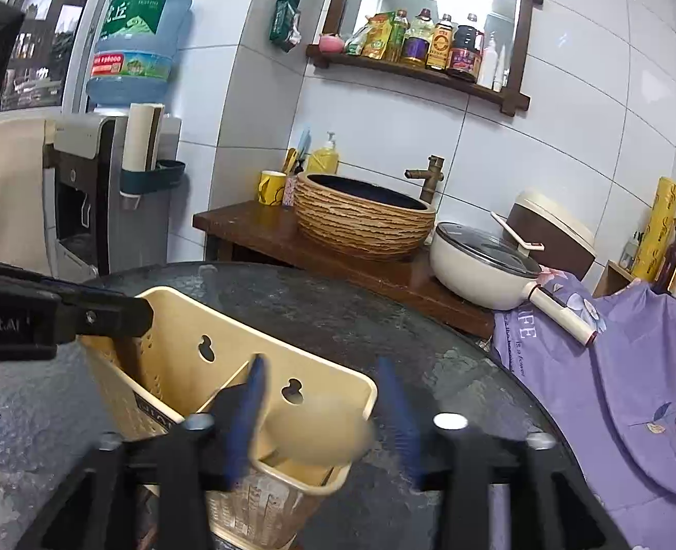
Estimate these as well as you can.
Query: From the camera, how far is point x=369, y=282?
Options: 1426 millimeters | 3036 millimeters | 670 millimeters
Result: 670 millimeters
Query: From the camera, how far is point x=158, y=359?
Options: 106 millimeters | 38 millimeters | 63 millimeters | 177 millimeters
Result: 177 millimeters
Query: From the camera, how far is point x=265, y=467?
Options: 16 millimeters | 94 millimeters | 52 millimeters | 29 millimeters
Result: 94 millimeters
